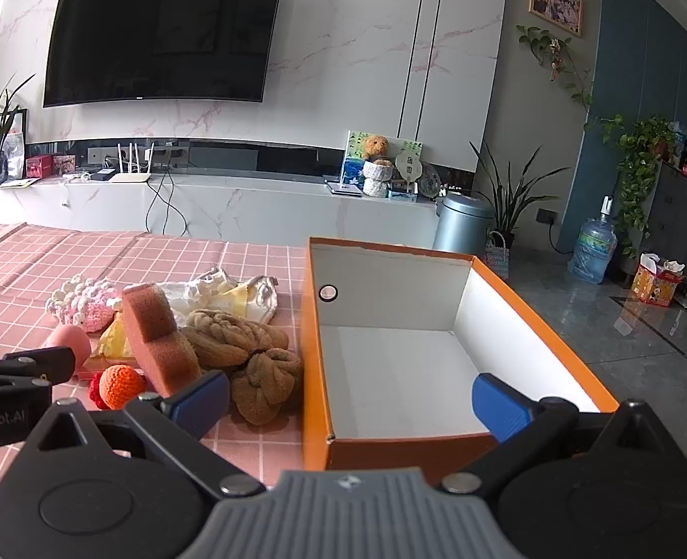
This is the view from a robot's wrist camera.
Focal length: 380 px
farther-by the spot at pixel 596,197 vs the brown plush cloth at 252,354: 1.82 m
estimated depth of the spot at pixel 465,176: 2.01 m
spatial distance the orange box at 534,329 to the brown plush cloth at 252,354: 0.27 m
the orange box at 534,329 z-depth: 0.33 m
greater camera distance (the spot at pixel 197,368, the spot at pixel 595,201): The spot at pixel 595,201
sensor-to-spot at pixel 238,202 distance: 1.64 m
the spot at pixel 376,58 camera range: 1.67 m
